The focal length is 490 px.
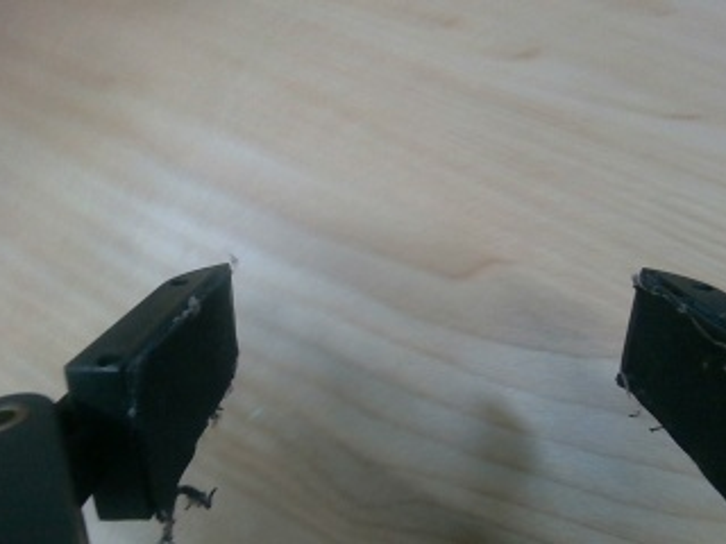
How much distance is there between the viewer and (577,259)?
14.4cm

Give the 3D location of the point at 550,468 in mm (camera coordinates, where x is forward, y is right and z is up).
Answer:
(115, 45, -47)

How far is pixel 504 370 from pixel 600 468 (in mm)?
32

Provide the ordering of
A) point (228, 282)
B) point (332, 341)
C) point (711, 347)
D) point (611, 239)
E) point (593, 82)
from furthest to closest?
point (593, 82) → point (611, 239) → point (332, 341) → point (228, 282) → point (711, 347)

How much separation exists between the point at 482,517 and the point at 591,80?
160 millimetres

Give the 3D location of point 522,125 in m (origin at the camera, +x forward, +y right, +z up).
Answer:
(0.169, 0.056, 0.051)

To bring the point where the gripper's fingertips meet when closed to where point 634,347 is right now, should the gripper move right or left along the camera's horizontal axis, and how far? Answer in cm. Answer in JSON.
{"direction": "right", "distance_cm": 3.8}

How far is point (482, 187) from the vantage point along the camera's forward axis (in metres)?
0.154

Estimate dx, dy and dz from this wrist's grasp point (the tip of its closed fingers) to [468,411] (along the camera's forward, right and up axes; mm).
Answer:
(8, 13, -28)

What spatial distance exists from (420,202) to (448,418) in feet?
0.210

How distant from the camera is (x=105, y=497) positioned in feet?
0.223

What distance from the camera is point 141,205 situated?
14.0cm

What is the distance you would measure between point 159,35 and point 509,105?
0.411 ft

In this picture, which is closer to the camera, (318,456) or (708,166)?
(318,456)

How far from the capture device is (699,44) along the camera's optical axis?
7.95 inches

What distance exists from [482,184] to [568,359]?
5.9cm

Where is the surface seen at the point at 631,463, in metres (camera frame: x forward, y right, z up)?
(0.117, 0.066, -0.047)

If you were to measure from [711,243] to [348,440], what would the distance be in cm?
13.0

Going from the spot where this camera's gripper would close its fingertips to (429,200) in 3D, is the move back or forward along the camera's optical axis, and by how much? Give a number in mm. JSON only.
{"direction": "forward", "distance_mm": 38}

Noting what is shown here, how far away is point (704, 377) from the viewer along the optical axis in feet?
0.241

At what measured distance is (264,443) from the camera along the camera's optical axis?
0.112 m

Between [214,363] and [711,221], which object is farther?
[711,221]

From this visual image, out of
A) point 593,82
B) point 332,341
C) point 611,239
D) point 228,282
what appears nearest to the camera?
point 228,282

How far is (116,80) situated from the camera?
16.1 cm

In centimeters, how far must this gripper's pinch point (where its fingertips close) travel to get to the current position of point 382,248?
3.2

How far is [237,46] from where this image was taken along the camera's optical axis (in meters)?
0.175

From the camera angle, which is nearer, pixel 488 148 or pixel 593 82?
pixel 488 148
